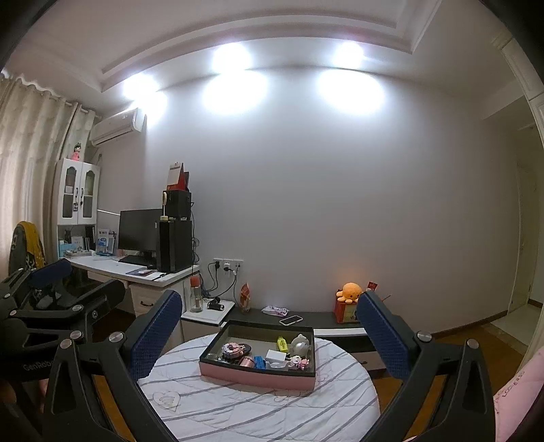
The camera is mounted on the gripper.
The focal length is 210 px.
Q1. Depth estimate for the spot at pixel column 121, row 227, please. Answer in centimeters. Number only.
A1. 154.6

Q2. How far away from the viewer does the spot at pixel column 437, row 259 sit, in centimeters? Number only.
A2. 135.4

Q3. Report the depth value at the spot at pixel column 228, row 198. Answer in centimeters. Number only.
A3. 156.4

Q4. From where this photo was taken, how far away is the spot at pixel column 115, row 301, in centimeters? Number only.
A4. 10.5

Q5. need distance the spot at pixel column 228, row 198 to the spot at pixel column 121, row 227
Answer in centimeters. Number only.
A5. 103.0

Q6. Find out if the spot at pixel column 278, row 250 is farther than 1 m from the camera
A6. Yes

